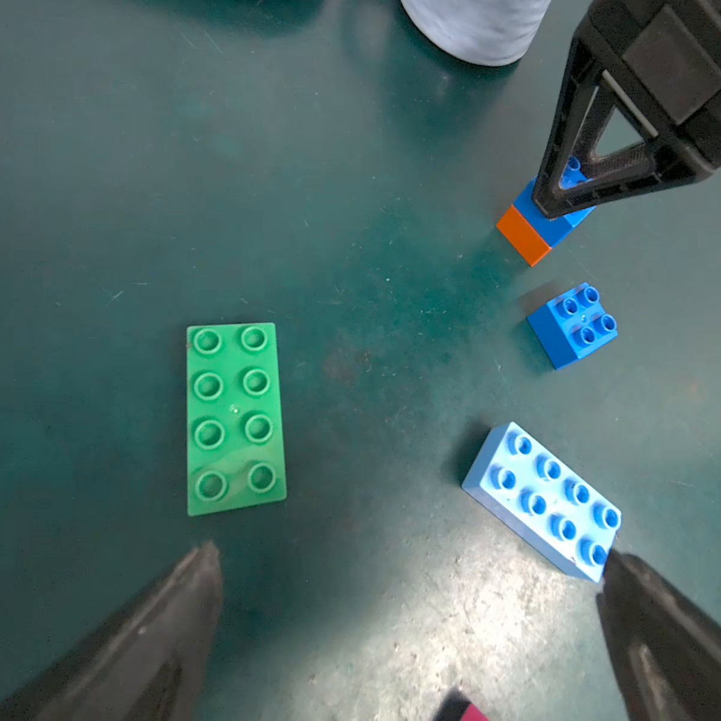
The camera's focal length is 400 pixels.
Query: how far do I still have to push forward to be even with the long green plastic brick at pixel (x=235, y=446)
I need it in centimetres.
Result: 5.2 centimeters forward.
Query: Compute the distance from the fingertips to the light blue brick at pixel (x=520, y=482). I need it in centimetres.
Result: I estimate 8.5 centimeters.
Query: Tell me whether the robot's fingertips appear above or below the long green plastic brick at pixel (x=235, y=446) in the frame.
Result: In the frame, the robot's fingertips are below the long green plastic brick at pixel (x=235, y=446).
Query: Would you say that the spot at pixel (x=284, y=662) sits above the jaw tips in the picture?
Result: No.
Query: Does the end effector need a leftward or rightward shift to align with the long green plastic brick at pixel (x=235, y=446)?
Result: Left, no doubt.
